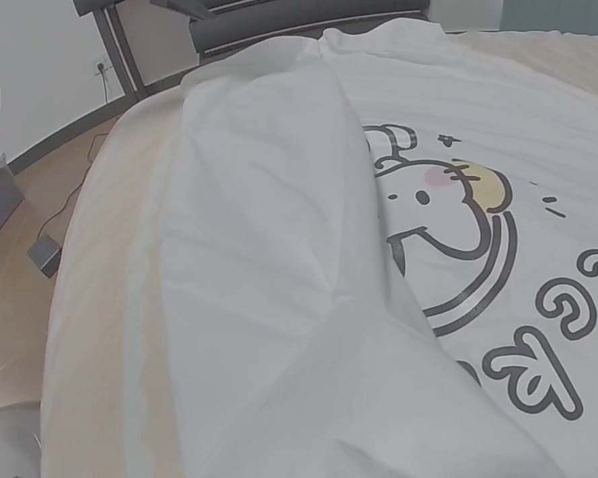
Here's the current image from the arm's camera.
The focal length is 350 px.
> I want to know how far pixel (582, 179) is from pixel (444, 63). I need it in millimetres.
~262 millimetres
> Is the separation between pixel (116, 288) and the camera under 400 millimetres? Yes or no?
yes
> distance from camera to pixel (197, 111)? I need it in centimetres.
~33.2 centimetres
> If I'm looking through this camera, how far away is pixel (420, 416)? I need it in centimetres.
~10.0 centimetres
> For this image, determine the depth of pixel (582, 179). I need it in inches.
~7.2 inches
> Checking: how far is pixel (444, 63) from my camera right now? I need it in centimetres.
~38.3 centimetres
